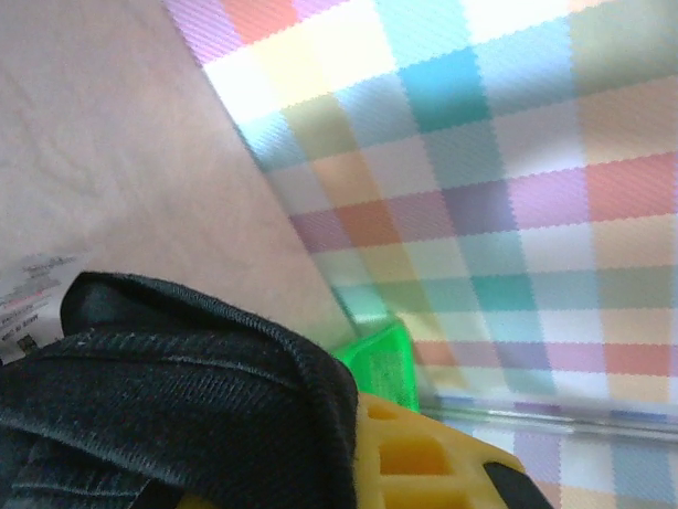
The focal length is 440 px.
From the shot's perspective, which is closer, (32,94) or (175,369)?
(175,369)

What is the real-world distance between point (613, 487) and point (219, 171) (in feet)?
2.909

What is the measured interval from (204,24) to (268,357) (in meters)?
0.571

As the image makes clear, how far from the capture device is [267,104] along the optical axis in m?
0.587

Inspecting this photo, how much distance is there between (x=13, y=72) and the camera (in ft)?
1.247

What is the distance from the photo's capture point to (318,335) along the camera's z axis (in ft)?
2.505

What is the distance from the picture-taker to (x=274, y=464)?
6.2cm

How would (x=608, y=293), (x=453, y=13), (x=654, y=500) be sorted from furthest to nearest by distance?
1. (x=654, y=500)
2. (x=608, y=293)
3. (x=453, y=13)

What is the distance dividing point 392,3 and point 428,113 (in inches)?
5.07

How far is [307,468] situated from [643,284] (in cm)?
68.9

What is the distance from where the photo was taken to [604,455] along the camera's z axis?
0.839 m

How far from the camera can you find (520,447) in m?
0.911

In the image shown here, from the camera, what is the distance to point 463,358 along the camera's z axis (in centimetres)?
87.0

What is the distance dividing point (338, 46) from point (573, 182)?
32.7 centimetres

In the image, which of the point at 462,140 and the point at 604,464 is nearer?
the point at 462,140

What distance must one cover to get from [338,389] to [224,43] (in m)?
0.569

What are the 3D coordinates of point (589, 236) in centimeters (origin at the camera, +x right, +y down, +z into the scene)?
(33.2, -2.3, 57.6)

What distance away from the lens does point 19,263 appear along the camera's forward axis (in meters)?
0.371

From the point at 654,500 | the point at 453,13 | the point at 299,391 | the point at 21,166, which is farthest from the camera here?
the point at 654,500

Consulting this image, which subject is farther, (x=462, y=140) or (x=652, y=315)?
(x=652, y=315)

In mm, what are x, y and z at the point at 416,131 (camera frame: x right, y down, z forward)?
(98, -155, 548)

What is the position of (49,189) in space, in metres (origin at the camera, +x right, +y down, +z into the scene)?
(-0.271, -0.061, 0.398)

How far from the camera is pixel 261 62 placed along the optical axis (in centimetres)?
54.8
